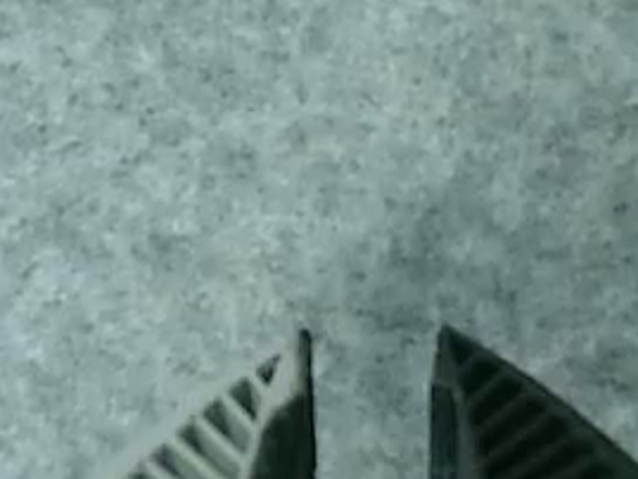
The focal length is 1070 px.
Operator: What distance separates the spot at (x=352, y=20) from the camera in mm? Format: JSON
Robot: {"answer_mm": 127}
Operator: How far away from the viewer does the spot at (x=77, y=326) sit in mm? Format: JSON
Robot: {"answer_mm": 135}
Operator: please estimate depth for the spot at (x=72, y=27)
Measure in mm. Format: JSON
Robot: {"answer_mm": 130}
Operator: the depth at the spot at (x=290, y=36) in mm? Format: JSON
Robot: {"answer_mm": 128}
